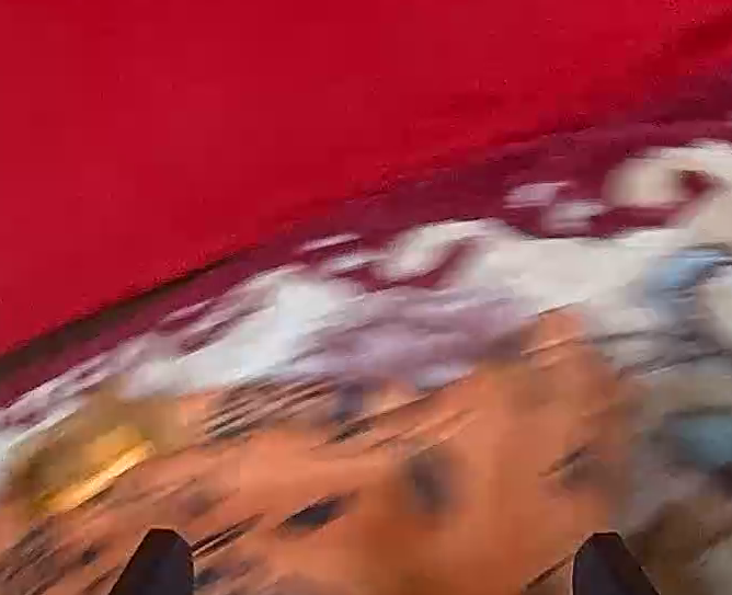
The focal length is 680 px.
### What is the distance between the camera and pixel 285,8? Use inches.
13.9 in.

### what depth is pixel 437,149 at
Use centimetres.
35.5 cm.

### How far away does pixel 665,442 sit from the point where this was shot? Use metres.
0.192 m.

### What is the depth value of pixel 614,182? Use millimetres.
275 mm.

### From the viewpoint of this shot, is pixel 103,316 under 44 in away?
Yes.

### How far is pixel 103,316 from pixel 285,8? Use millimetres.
256 mm.

